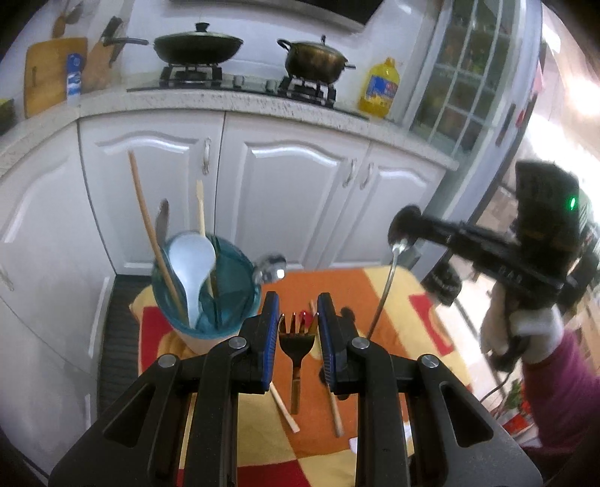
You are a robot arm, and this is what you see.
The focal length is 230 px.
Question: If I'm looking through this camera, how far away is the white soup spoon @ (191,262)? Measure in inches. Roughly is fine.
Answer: 10

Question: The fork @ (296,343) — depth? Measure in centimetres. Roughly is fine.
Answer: 12

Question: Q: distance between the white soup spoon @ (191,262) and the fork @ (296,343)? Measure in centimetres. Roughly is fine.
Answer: 18

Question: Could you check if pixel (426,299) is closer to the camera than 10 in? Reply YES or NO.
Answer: NO

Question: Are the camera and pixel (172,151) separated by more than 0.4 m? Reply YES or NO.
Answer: YES

